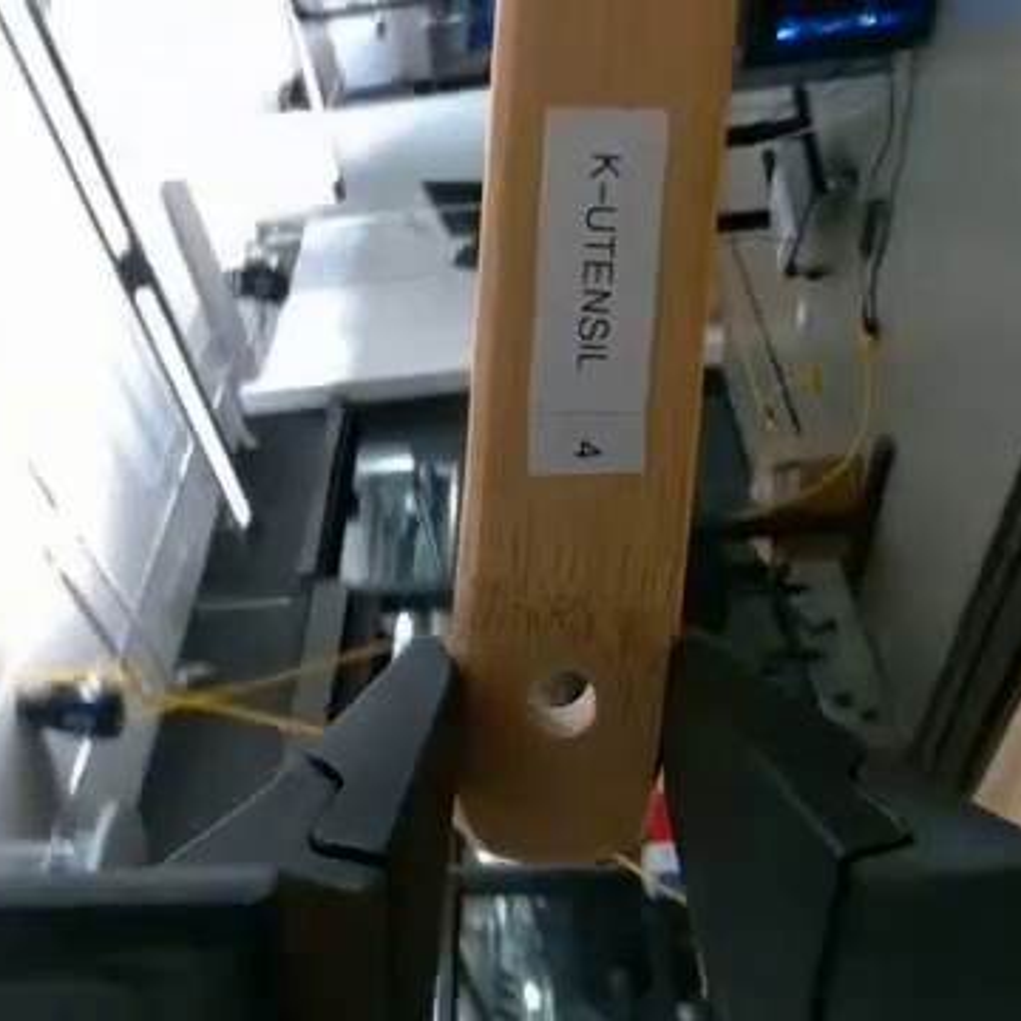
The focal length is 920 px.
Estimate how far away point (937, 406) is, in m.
2.521
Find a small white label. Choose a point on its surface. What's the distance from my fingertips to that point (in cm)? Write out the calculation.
Where the fingertips would meet: at (567, 665), depth ≈ 10.9 cm
Small white label: at (608, 143), depth ≈ 8.7 cm
Forward = object depth − fingertip depth = 8.7 − 10.9 = -2.2 cm
Right of the fingertips ≈ 0.2 cm
Down from the fingertips ≈ -5.3 cm
Distance = √(forward² + right² + down²) = √((-2.2)² + 0.2² + (-5.3)²) = 5.7 cm
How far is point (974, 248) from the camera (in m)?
2.194
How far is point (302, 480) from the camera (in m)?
4.084
